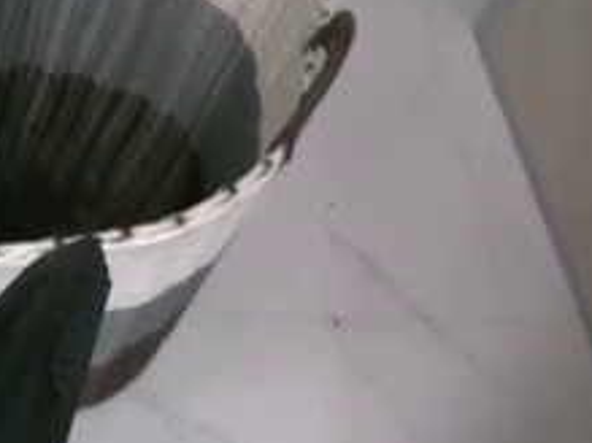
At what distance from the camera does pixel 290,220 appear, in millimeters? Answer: 1191 millimeters
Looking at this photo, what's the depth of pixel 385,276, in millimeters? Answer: 1216 millimeters
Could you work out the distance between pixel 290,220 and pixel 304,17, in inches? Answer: 17.9 inches
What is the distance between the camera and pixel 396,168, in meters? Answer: 1.329 meters
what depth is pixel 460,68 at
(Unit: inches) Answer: 59.8 inches
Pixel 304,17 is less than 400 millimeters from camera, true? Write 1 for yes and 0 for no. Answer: 0
